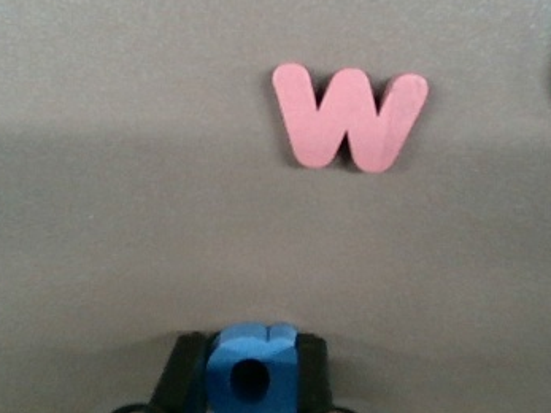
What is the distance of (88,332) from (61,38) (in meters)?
0.074

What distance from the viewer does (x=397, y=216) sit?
0.504 ft

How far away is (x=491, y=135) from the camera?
14.9 centimetres

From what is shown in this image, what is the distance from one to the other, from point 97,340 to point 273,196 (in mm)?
59

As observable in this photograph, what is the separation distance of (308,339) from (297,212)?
0.109 ft

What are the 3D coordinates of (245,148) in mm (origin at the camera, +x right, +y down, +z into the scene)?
(-7, -14, 151)

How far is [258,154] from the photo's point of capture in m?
0.151

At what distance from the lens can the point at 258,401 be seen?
15.4 centimetres

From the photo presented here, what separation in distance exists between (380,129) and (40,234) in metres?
0.088

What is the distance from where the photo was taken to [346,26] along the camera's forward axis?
0.471ft

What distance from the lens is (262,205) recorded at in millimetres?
154

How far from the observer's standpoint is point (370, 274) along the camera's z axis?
0.157 metres

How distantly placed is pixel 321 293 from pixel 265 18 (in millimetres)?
70

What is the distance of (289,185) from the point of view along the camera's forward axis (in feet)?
0.500

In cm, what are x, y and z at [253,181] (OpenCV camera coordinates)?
(-0.5, -0.6, 15.3)

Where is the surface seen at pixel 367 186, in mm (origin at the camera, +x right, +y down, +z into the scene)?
(23, -5, 152)

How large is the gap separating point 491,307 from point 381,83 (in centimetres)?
6.4

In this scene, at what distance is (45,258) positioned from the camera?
0.518 feet

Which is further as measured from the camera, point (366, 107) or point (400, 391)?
point (400, 391)

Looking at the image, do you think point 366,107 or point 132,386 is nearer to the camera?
point 366,107
